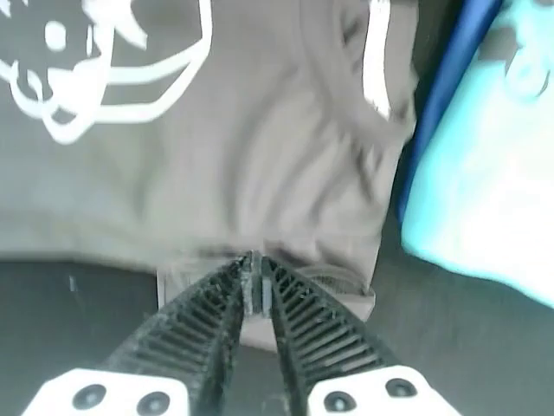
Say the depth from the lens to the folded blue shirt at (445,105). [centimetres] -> 22.0
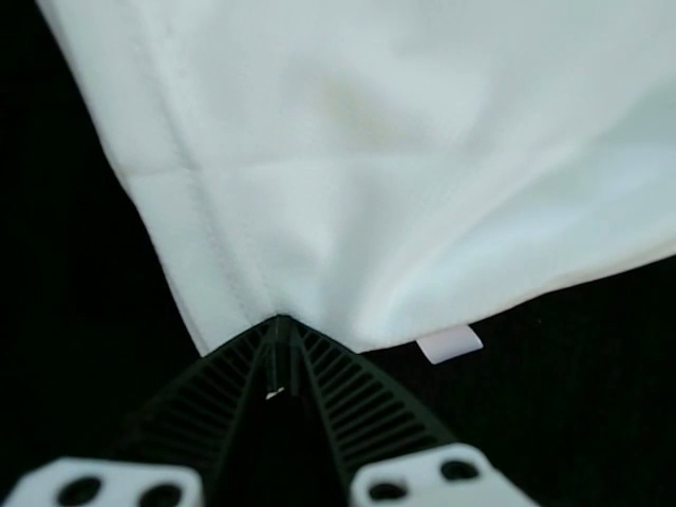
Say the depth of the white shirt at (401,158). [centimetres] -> 13.9
